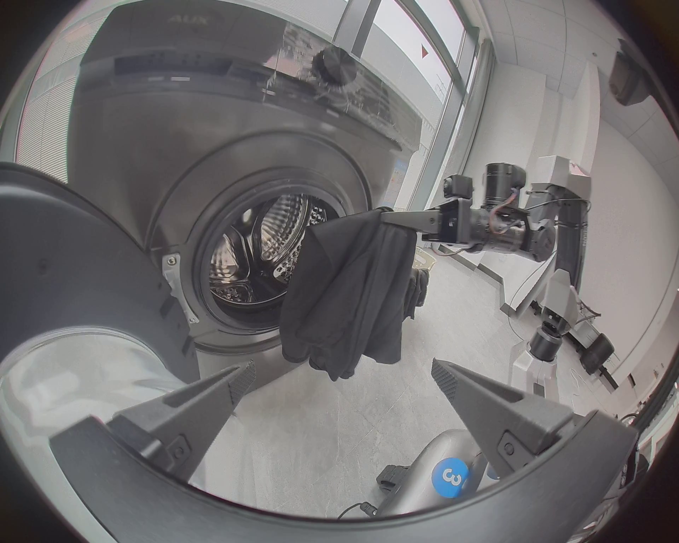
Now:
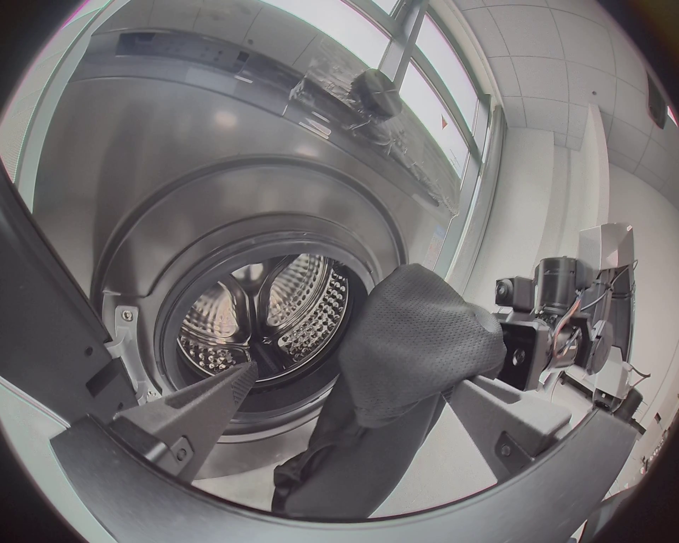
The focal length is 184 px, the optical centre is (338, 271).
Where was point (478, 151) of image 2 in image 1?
[462, 82]
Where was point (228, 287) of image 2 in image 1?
[224, 233]
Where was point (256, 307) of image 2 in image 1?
[251, 246]
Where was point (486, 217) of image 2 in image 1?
[468, 148]
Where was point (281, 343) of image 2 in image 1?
[276, 273]
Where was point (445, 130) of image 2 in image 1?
[426, 59]
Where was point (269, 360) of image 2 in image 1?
[270, 288]
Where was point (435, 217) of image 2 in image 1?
[395, 155]
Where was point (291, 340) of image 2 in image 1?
[284, 269]
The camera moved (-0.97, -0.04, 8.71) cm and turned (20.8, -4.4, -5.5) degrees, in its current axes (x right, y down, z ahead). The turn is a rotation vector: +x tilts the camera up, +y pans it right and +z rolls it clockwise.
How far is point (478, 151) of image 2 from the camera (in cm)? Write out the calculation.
Same point in image 1: (462, 82)
Lens distortion: too large to triangulate
Depth ~ 151.3 cm
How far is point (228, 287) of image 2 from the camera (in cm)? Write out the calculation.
Same point in image 1: (224, 233)
Lens distortion: too large to triangulate
Depth ~ 42.3 cm
